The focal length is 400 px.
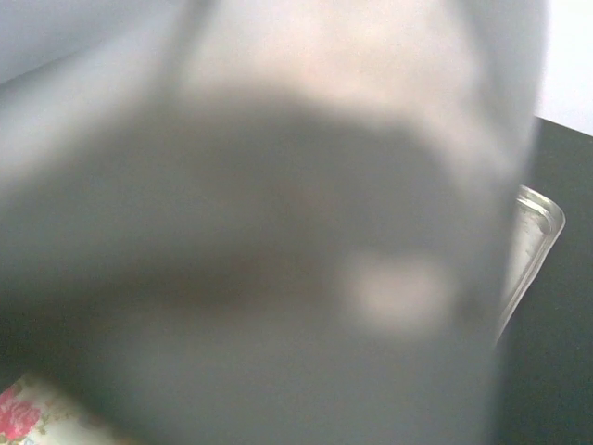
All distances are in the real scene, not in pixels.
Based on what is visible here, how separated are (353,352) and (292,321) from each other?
1.73 inches

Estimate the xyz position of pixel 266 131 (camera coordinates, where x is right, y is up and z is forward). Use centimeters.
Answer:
(-3.0, 9.1, 40.1)

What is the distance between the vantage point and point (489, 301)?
0.881ft

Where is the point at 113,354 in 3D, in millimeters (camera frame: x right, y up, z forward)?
(-113, -82, 251)

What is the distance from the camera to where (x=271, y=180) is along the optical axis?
0.355 metres

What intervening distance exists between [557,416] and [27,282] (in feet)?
1.156

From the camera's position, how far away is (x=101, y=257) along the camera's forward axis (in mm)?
300

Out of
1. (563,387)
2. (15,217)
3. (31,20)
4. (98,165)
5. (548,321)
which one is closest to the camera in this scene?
(563,387)

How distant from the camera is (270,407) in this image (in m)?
0.227

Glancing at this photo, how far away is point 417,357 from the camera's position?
24.4cm

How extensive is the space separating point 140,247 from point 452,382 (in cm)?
23.5

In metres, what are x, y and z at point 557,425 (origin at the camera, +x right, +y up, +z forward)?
(0.146, -0.114, 0.218)

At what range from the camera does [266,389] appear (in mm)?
233

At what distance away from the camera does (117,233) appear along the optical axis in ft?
1.033

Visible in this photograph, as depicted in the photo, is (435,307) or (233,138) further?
(233,138)

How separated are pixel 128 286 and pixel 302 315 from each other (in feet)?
0.405

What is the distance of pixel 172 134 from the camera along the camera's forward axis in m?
0.402

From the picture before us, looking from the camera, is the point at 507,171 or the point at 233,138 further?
the point at 233,138

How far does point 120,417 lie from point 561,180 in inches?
14.97

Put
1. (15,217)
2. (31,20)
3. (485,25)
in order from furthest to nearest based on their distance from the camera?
(31,20)
(485,25)
(15,217)

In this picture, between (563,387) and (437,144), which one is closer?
(563,387)

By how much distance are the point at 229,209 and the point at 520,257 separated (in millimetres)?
227

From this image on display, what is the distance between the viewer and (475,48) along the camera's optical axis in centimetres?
41.0
